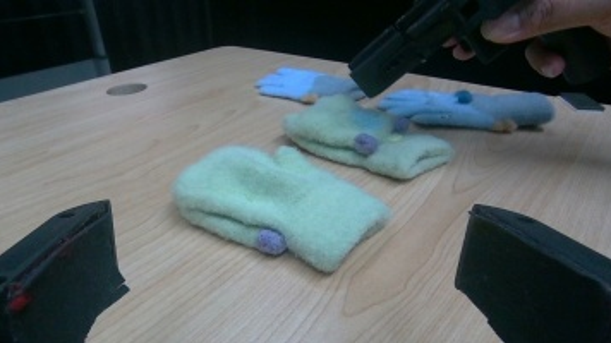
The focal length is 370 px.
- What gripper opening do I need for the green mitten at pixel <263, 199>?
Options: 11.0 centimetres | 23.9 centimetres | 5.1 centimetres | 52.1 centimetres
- 11.0 centimetres
